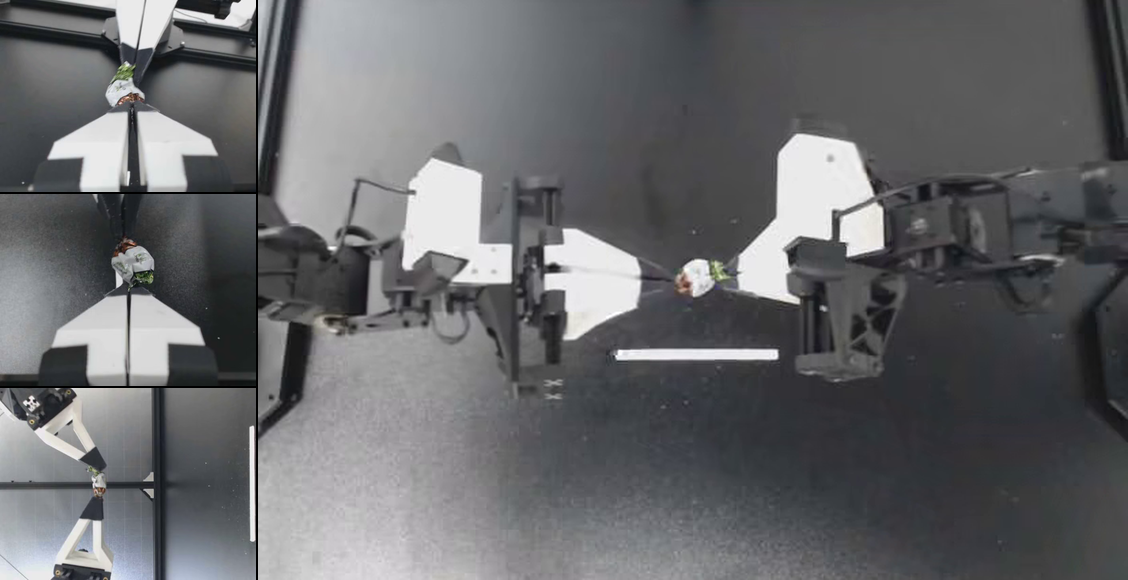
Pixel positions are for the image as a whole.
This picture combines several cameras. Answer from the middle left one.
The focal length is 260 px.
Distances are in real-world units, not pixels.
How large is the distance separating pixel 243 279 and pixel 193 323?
3.76 inches

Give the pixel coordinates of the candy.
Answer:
(133,264)

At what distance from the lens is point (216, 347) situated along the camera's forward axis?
1.100 feet

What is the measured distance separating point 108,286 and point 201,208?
0.609ft

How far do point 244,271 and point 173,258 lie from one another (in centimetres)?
10.2

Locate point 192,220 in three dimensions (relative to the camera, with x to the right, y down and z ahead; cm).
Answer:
(9.7, -10.9, 37.8)

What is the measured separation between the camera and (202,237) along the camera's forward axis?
14.62 inches

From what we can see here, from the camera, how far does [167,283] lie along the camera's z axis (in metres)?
0.35

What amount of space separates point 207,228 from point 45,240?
0.782ft

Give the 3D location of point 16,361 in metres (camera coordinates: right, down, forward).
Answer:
(-0.144, 0.089, 0.333)

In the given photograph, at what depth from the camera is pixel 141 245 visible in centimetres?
36.8

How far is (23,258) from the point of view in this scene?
1.195ft

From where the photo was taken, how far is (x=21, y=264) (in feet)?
1.19

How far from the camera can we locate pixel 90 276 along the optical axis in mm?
358

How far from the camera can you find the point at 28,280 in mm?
357
